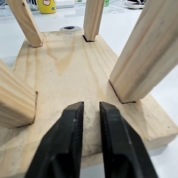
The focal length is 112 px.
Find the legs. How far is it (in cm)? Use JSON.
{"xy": [155, 48], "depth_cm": 7.2}
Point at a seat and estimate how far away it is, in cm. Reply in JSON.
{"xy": [61, 63], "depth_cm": 15.7}
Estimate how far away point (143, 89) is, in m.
0.096
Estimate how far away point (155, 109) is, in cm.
10.4
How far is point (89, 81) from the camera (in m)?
0.131
